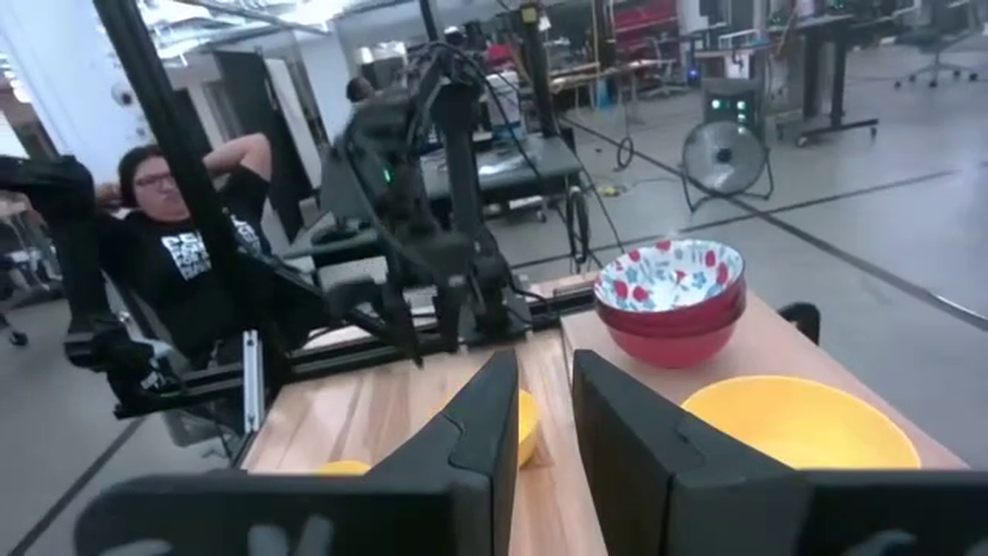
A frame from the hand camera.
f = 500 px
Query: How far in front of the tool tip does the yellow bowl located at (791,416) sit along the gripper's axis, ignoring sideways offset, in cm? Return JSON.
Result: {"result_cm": 17.3}
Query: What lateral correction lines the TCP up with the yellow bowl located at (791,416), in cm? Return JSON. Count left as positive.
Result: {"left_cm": -17.7}
